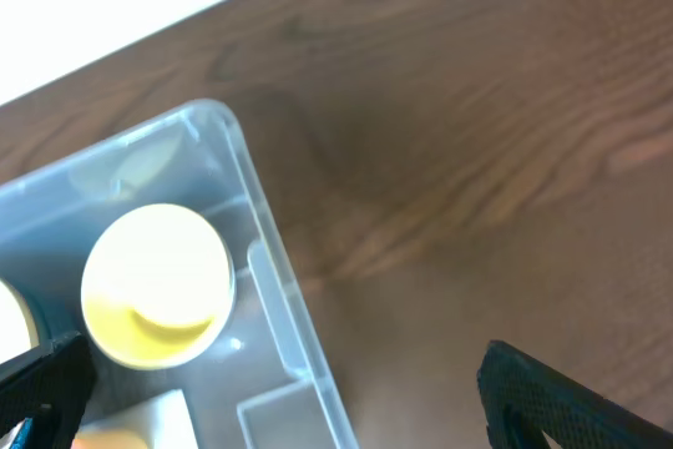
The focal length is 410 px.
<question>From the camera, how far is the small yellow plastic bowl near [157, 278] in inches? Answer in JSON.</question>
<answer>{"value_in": 13.4}</answer>
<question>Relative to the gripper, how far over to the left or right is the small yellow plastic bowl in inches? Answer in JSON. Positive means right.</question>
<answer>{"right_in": -4.1}</answer>
